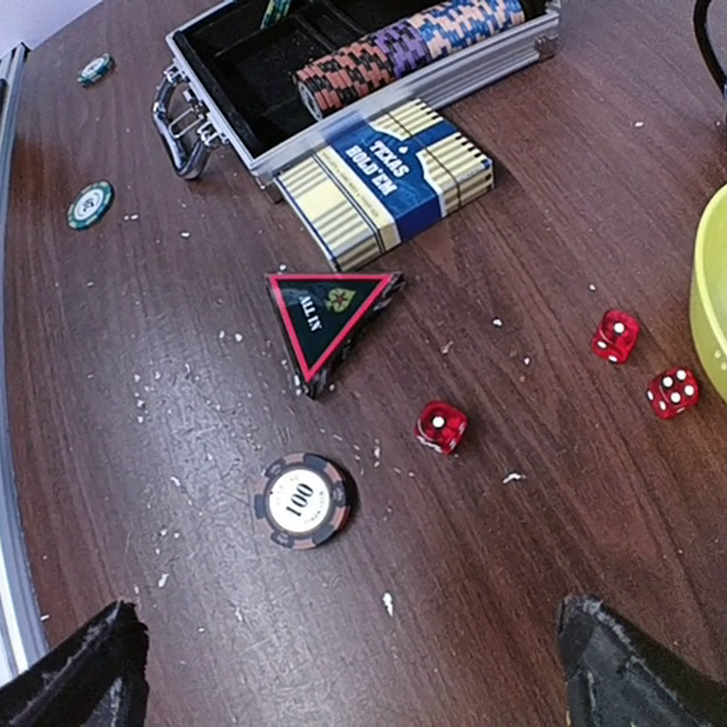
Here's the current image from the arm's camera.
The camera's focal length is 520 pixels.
The forward distance from the fingertips along the tool axis to the case at pixel (x=244, y=76) is 12.3 inches.
The arm's lateral step to align the jaws with the case at pixel (x=244, y=76) is 2.9 inches left.
In the wrist view, the vertical jog that puts the tool tip in line with the case at pixel (x=244, y=76) is 5.6 inches up.
